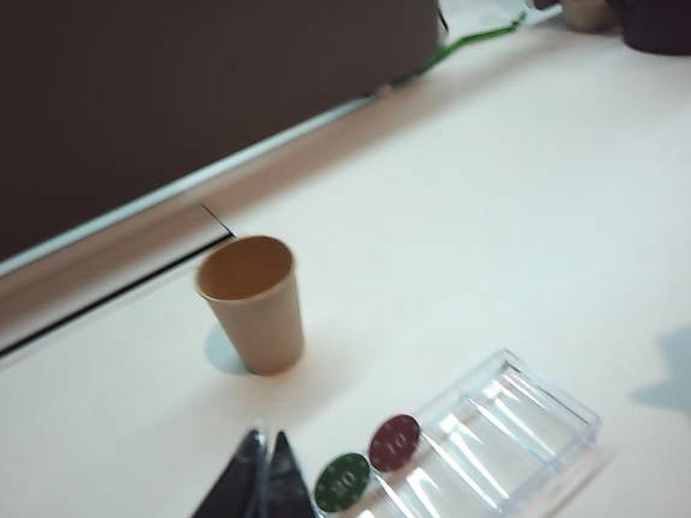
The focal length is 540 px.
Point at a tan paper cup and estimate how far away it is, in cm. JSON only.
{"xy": [244, 281], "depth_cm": 42.6}
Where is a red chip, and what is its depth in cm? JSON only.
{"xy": [394, 440], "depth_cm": 33.3}
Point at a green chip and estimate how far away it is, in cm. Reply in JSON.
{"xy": [344, 480], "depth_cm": 32.0}
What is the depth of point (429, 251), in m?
0.504
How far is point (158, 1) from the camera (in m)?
0.550
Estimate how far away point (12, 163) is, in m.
0.543
